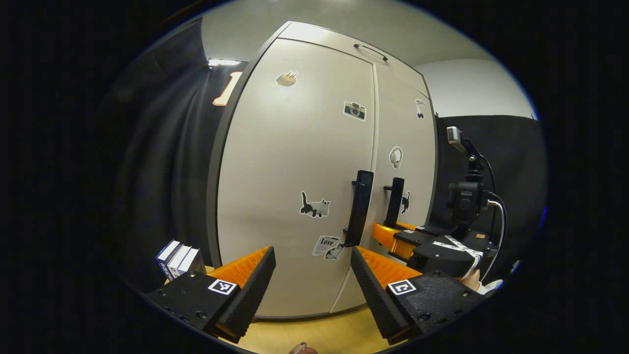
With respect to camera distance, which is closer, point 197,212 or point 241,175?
point 241,175

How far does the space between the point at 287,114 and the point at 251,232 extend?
0.700 ft

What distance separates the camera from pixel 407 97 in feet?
1.02

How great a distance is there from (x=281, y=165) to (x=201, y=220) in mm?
753

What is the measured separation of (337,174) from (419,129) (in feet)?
0.94

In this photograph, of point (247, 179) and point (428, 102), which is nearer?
point (247, 179)

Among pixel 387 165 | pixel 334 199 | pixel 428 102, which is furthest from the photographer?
pixel 428 102

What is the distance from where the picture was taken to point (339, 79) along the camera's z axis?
0.25 m

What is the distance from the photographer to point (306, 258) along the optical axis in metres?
0.25

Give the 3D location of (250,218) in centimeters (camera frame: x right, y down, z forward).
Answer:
(-9.3, 6.5, 21.3)

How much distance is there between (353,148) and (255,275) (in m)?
0.25

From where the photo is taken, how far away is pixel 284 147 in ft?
0.74

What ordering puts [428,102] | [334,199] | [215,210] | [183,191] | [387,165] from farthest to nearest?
[183,191], [428,102], [387,165], [334,199], [215,210]

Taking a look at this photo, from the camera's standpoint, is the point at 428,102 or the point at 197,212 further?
the point at 197,212

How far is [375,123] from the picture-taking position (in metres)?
0.28

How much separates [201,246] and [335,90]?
3.306 ft

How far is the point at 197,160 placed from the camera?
0.65 metres

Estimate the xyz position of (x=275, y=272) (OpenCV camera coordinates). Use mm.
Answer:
(-68, 191, 233)

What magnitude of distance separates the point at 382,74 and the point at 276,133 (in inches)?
13.02

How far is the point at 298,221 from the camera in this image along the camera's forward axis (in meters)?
0.24

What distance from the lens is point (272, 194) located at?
8.79 inches

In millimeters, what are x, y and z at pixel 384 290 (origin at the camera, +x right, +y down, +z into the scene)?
(42, 75, 64)

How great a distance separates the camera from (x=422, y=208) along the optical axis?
0.34 m
